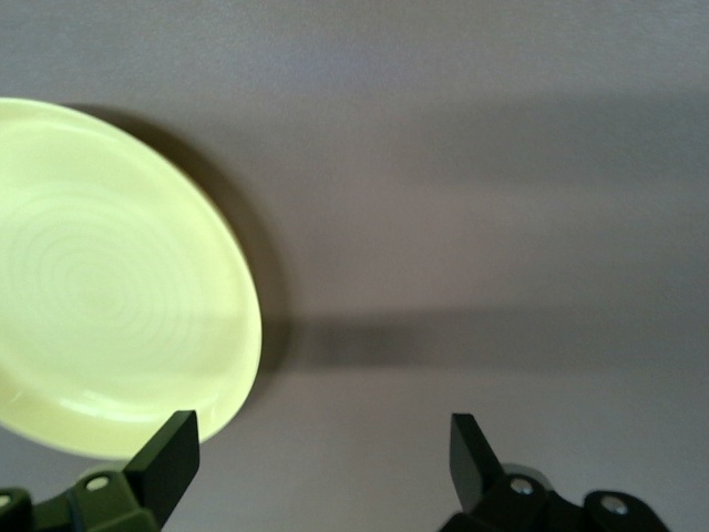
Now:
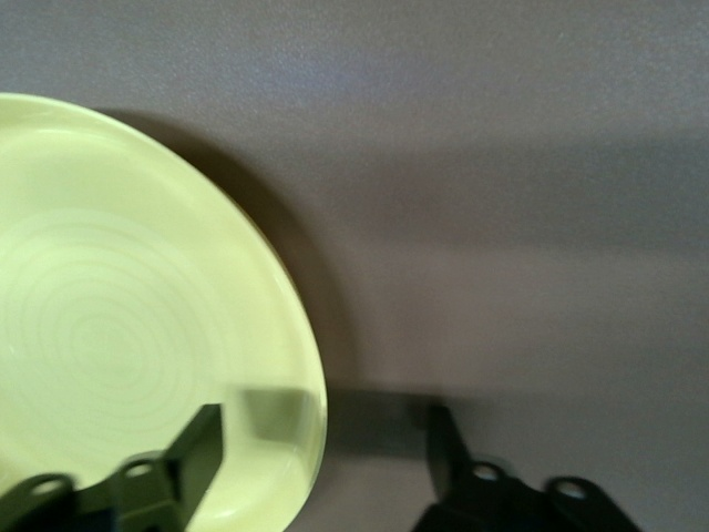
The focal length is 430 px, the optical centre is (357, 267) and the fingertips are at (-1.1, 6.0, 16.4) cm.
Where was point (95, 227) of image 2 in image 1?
[79, 195]
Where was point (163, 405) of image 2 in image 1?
[143, 329]
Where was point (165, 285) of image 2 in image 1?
[137, 237]
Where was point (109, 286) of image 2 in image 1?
[93, 240]
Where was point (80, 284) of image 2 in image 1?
[69, 239]
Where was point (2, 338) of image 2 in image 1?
[9, 285]
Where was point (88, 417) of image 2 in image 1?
[83, 342]
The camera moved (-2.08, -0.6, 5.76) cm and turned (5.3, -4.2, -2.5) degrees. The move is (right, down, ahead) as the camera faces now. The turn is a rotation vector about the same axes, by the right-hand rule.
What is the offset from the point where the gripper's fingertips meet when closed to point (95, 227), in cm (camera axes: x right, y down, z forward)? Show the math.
Match in image 1: (79, 195)
Lens distortion: small, but there's too little parallax to triangulate reliably
Estimated depth ≈ 14.5 cm
Right of the camera = (x - centre x) · depth / focal length = (95 - 357) · 14.5 / 430 = -8.8 cm
Down from the camera = (y - centre y) · depth / focal length = (227 - 267) · 14.5 / 430 = -1.3 cm
From the fingertips = (right, down, depth) - fingertips = (-8.8, -1.3, 14.5) - (-1.1, 6.0, 16.4) = (-7.7, -7.3, -1.9) cm
If I closed now, would that point be between the fingertips? no
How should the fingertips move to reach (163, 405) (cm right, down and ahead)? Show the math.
Match in image 1: (143, 329)
Lens distortion: small
With the camera's turn undone = (143, 329) rotated by (-5.3, 4.2, 2.5) degrees = (175, 359)
Disparity in y = 359 - 405 = -46 px
Pixels from centre = 359 - 267 = 92 px
Depth = (focal length · move down - pixels from centre · move ahead) / disparity = (430 · (-0.6) - 92 · 5.76) / (-46) = (-258 - 529.92) / (-46) = -787.92 / (-46) = 17.1 cm
Right of the camera = (x - centre x) · depth / focal length = (163 - 357) · 17.1 / 430 = -7.7 cm
Down from the camera = (y - centre y) · depth / focal length = (405 - 267) · 17.1 / 430 = 5.5 cm
From the fingertips = (right, down, depth) - fingertips = (-7.7, 5.5, 17.1) - (-1.1, 6.0, 16.4) = (-6.6, -0.5, 0.7) cm
If I closed now, would that point be between the fingertips? no
